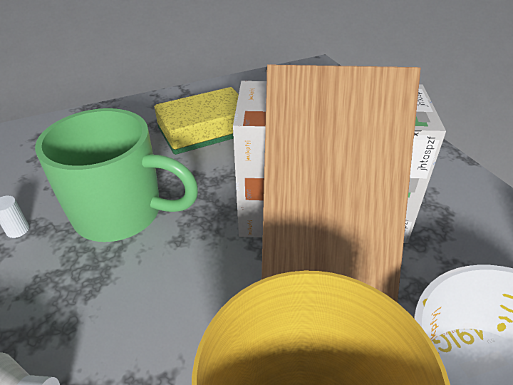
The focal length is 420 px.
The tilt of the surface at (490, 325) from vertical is 18 deg.
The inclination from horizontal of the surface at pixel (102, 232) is 85 deg.
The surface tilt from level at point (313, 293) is 85 deg.
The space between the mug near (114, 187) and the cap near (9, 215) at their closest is 3.2 cm.
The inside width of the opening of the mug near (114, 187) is 7.4 cm.
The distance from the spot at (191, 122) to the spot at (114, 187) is 14.2 cm.
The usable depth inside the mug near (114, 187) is 7.0 cm.
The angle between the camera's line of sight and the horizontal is 42 deg.
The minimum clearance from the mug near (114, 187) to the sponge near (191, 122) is 5.1 cm.
